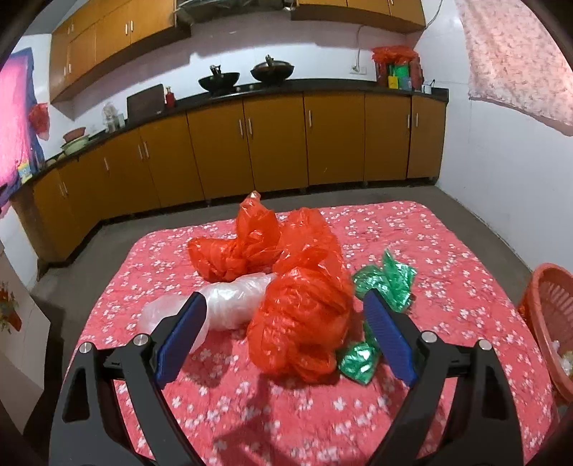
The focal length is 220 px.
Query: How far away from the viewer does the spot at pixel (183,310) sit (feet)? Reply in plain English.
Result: Maybe 0.3 ft.
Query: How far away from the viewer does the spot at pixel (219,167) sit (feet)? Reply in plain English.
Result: Maybe 4.6 ft.
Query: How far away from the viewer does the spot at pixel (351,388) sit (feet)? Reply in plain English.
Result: Maybe 0.4 ft.
